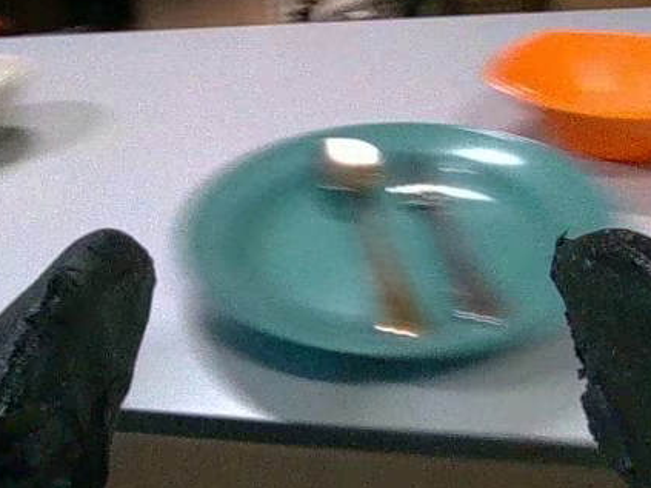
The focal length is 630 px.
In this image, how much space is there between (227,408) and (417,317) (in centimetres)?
9.1

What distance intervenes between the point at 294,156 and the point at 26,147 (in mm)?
264

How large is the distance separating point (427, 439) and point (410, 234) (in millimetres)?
131

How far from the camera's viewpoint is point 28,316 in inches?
2.72

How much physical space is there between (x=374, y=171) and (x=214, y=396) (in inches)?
6.43

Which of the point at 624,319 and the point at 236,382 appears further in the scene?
the point at 236,382

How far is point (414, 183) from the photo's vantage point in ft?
1.240

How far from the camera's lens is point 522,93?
0.390m

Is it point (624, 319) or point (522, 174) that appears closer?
point (624, 319)

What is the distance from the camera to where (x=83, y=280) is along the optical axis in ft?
0.264

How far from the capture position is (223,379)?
10.52 inches

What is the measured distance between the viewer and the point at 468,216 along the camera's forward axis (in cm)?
35.2

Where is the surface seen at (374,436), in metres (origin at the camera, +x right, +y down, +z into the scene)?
(0.018, 0.072, 0.241)

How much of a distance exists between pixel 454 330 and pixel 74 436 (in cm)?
21.8

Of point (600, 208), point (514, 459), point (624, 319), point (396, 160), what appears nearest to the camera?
point (624, 319)

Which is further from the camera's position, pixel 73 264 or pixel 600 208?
pixel 600 208

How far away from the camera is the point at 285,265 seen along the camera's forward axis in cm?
32.3

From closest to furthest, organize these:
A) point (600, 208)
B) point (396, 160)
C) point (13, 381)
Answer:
point (13, 381)
point (600, 208)
point (396, 160)

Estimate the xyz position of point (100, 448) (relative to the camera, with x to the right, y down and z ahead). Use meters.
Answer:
(-0.026, 0.024, 0.074)

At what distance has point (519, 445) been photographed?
233mm

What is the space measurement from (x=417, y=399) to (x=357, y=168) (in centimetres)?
14.9

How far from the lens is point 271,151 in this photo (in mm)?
389

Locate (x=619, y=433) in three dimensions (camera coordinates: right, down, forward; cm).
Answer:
(3.9, 2.5, 8.6)
